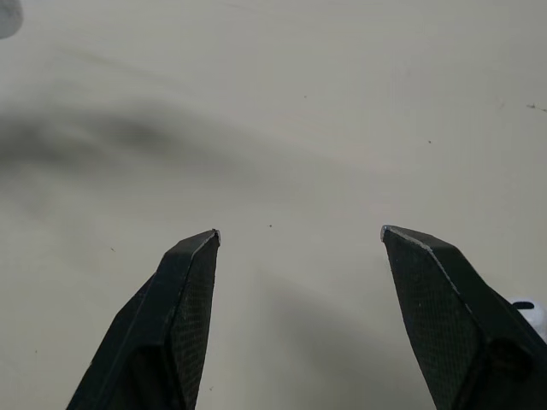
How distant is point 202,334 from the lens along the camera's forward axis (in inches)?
3.13

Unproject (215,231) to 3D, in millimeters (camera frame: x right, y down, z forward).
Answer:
(-18, 8, 99)

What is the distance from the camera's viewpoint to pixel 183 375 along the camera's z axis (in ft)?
0.214

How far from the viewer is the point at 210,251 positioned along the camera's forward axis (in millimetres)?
92

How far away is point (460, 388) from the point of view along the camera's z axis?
63 mm

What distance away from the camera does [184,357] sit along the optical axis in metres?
0.067

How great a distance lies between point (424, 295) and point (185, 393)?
5.6 centimetres

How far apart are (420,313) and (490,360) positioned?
2.1 cm

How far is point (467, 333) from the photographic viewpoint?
0.061 meters

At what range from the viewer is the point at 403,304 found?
0.089 m

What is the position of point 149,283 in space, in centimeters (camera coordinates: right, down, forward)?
(-2.7, 1.6, 7.0)

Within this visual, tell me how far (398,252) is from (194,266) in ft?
0.183

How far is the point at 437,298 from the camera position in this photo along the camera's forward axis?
71mm

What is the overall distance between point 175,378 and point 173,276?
2.0 cm

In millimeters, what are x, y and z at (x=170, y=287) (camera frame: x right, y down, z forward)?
(-21, 17, 68)

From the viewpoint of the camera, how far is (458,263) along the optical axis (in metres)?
0.071
